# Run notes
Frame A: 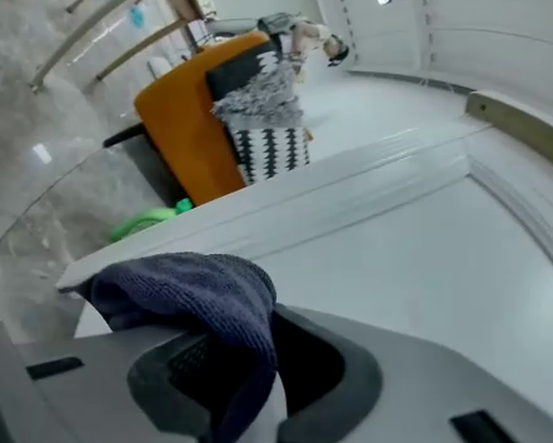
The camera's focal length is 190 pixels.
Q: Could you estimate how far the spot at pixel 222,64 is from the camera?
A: 363 mm.
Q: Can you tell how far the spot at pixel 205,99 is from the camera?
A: 411 mm.
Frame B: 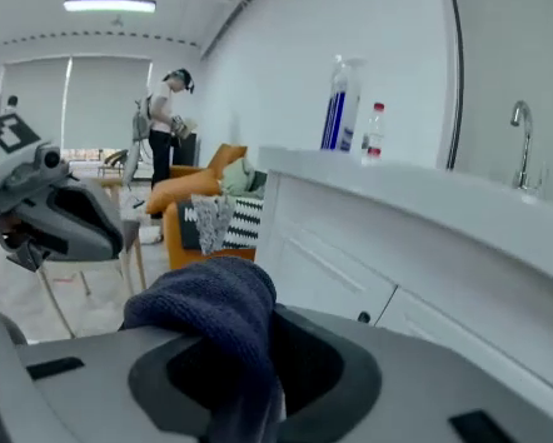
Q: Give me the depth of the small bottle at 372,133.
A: 516 mm.
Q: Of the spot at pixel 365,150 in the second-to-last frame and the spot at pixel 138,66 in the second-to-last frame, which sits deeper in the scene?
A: The spot at pixel 138,66 in the second-to-last frame.
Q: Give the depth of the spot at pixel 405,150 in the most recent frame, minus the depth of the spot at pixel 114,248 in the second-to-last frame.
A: 376 mm.
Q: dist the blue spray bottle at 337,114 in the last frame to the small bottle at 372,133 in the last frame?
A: 267 mm.
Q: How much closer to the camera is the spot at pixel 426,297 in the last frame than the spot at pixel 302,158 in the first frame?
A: 360 mm.
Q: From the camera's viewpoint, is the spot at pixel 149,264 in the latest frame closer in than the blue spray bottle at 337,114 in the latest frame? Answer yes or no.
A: No.
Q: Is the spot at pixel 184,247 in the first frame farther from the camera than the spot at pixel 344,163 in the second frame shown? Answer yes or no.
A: No.
